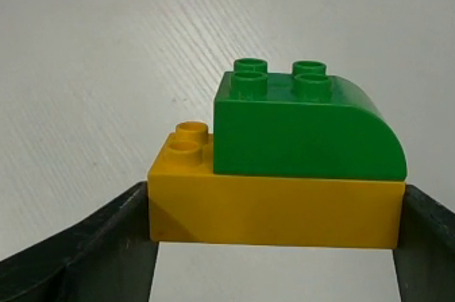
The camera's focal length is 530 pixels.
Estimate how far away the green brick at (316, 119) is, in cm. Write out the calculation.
Actual span ~ 4.1 cm
Opposite edges: (213, 115), (385, 123)
Span in the image = sqrt((385 - 213)**2 + (123 - 115)**2) = 172 px
Distance from the camera = focal length * actual span / span in the image = 530 * 4.1 / 172 = 12.6 cm
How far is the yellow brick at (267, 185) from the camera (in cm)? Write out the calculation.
Actual span ~ 6.3 cm
Opposite edges: (147, 180), (402, 191)
Span in the image = sqrt((402 - 147)**2 + (191 - 180)**2) = 255 px
Distance from the camera = focal length * actual span / span in the image = 530 * 6.3 / 255 = 13.1 cm
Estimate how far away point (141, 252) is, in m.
0.126
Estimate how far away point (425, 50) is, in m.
0.407
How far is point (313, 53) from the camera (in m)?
0.395
